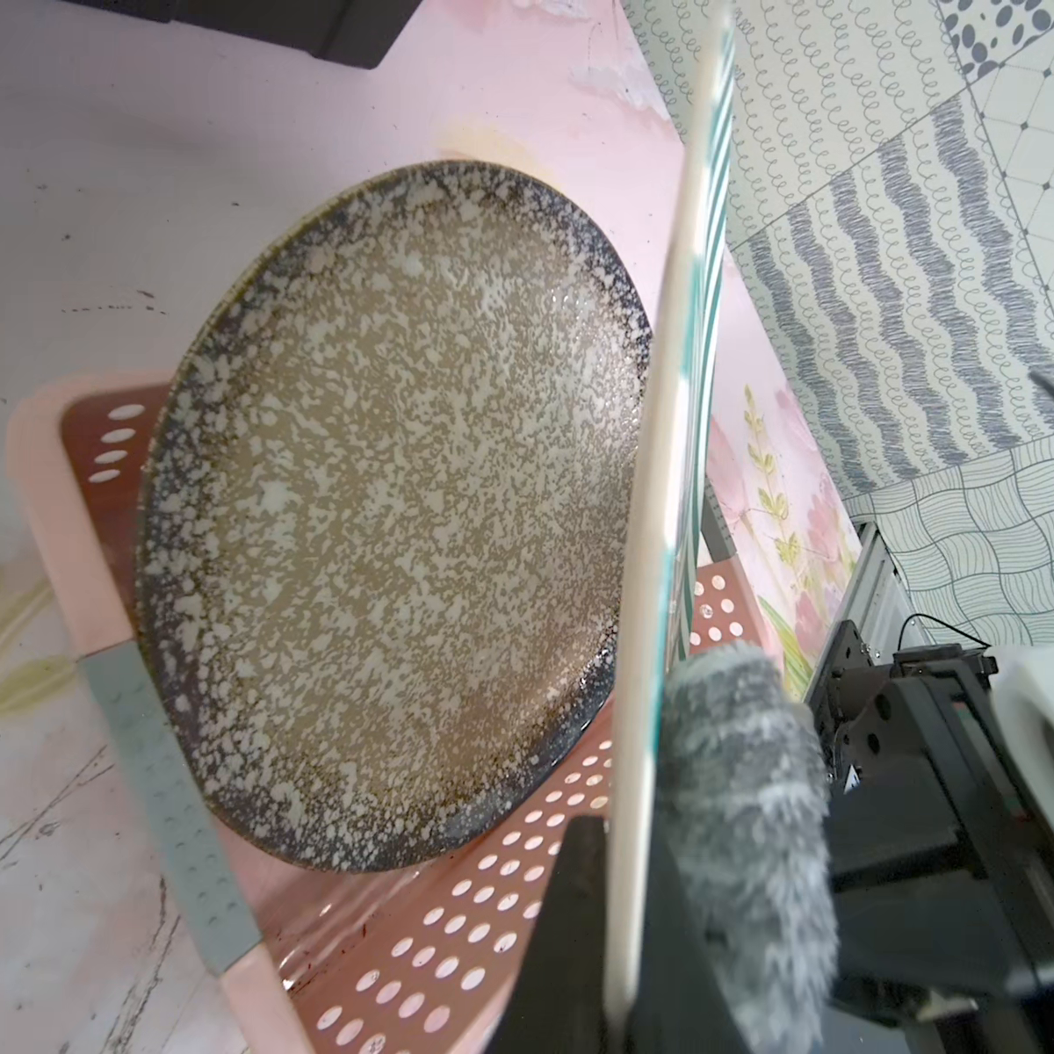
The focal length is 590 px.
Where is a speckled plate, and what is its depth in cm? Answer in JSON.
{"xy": [392, 455], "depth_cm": 22.0}
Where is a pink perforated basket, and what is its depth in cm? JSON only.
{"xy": [380, 963], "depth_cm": 22.0}
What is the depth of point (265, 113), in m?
0.303
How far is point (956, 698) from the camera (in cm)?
17.2
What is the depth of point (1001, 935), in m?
0.132
